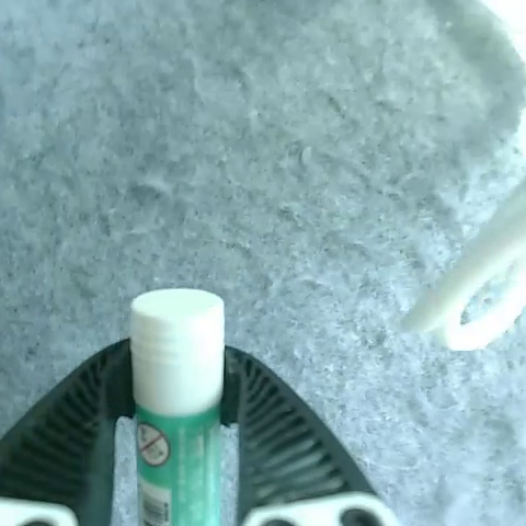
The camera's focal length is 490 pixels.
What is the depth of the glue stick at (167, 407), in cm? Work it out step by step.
Actual size ~ 1.9 cm
Endpoints: (136, 407), (219, 407)
Size in the image = 219 - 136 = 83 px
Depth = focal length * actual size / size in the image = 490 * 1.9 / 83 = 11.2 cm
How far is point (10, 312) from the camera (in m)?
0.170
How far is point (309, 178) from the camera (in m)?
0.187
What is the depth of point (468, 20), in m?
0.200
